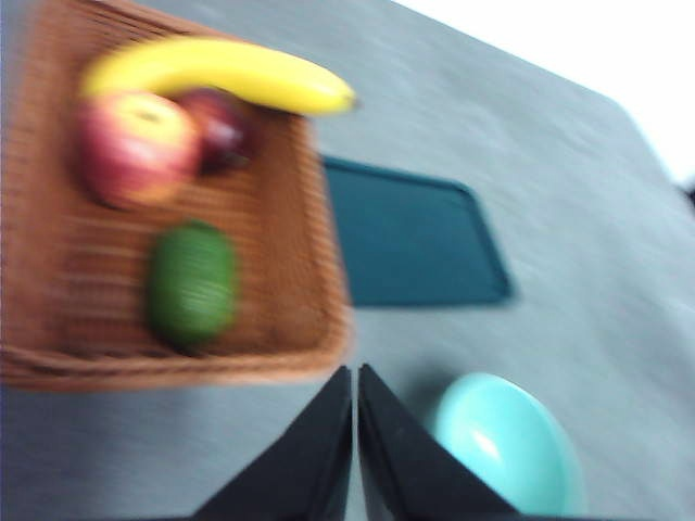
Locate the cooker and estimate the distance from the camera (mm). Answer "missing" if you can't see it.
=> missing
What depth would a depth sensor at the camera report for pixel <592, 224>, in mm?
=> 730
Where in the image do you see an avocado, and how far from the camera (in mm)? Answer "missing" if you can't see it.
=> <191, 287>, 289 mm
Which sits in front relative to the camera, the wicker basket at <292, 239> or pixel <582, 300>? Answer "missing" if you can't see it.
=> wicker basket at <292, 239>
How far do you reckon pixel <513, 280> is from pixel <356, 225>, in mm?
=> 204
